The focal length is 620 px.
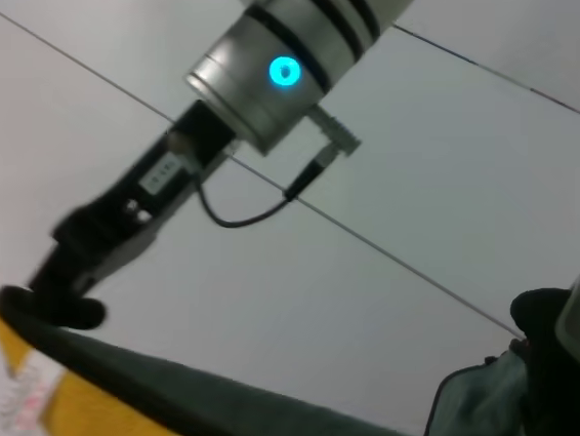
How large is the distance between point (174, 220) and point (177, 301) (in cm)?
9.5

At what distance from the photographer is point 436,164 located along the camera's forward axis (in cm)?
71.3

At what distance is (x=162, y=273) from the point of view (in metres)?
0.617

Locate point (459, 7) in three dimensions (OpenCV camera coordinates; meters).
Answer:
(0.228, -0.283, 0.847)

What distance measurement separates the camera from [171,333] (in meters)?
0.581

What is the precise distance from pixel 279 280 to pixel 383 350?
12.1 cm

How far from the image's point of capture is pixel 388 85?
0.794 m

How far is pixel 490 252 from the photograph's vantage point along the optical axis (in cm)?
63.9

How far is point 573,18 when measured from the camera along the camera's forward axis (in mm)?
780

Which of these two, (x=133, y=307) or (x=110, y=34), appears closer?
(x=133, y=307)

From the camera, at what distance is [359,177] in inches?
27.40

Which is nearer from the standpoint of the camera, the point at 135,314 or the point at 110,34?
the point at 135,314

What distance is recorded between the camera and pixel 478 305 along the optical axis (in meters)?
0.602

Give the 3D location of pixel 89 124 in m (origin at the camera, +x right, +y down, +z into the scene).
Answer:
(-0.229, -0.107, 0.719)

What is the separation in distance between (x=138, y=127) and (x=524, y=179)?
442 mm

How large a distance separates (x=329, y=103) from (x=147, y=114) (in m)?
0.220
